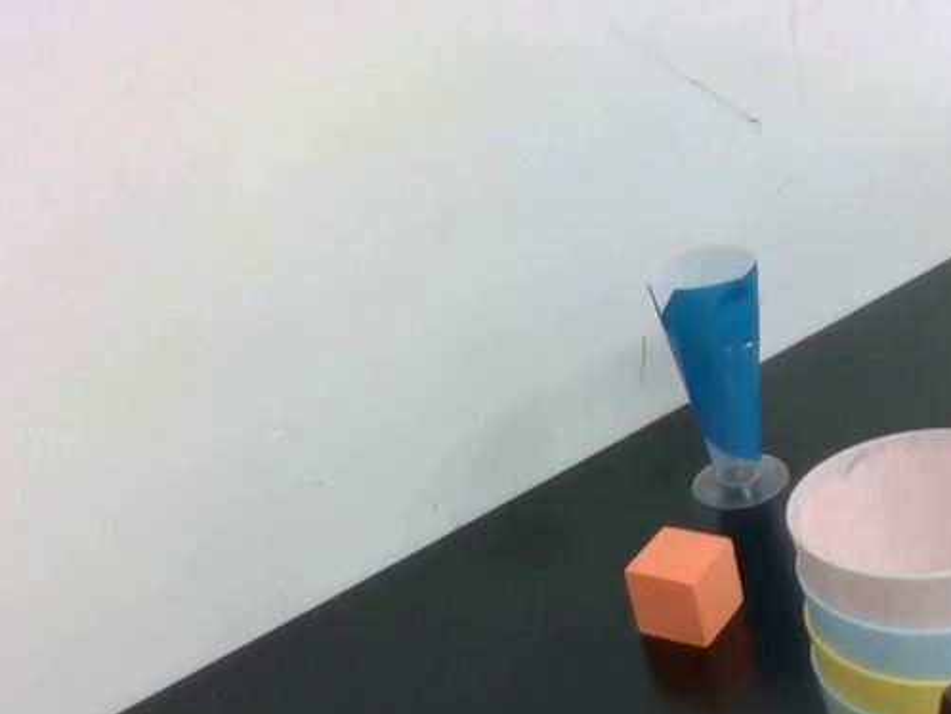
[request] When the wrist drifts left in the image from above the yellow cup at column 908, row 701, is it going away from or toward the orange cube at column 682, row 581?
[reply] toward
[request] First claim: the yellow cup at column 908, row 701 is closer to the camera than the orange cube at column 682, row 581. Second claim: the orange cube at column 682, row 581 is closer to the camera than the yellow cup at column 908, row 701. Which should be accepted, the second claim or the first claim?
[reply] the first claim
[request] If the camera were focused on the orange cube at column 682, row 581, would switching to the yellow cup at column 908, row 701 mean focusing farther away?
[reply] no
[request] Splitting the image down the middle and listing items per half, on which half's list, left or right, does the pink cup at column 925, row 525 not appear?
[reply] left
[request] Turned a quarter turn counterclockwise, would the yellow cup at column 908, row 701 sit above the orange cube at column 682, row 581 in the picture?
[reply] yes
